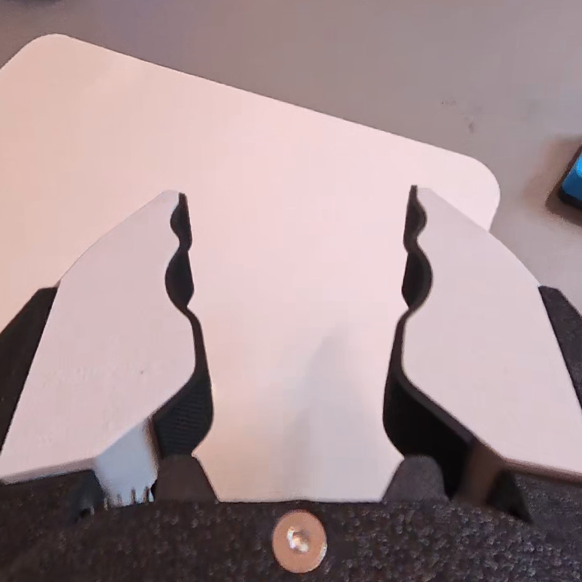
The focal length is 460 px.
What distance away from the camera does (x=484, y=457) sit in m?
0.066

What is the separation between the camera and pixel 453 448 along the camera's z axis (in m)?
0.070

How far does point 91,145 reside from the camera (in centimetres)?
25.5

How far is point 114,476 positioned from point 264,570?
27mm

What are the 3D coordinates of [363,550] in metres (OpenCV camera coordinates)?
(0.008, 0.027, 0.054)

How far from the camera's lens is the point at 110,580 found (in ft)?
0.171

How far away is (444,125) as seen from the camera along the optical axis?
0.228m

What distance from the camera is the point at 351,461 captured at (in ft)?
0.595

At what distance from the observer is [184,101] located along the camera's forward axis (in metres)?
0.259

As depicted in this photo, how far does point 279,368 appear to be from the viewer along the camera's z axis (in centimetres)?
19.7

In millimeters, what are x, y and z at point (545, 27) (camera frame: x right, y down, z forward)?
(149, -155, 242)

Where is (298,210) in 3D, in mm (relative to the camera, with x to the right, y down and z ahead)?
(4, -42, 222)

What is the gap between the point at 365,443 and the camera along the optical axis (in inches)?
7.19
